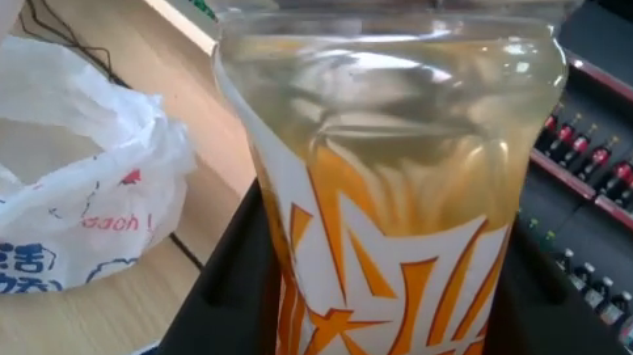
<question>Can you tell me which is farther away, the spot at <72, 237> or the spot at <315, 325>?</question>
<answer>Farther: the spot at <72, 237></answer>
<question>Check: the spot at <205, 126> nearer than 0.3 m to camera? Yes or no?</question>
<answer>No.</answer>
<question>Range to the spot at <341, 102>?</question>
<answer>About 0.07 m.</answer>
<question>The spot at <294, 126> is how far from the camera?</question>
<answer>Around 0.07 m.</answer>
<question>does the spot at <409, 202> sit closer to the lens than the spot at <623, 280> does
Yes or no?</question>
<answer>Yes.</answer>
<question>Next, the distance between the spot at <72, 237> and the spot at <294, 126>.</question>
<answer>0.32 m</answer>
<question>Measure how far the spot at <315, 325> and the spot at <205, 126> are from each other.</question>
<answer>Around 0.64 m.</answer>
